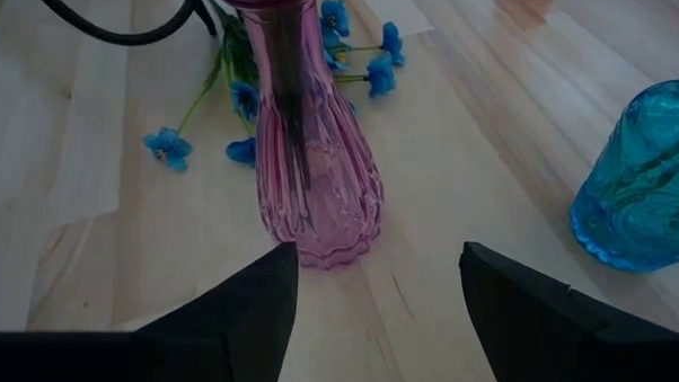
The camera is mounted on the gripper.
(1) How do pixel (58, 160) and pixel (179, 70) compare, which is closer to the camera?
Solution: pixel (58, 160)
(2) How far back from the lens is pixel (482, 158)?
Solution: 23.8 cm
(3) Please tell me the depth of pixel (490, 276) as seen from the camera.
Solution: 8.6 cm
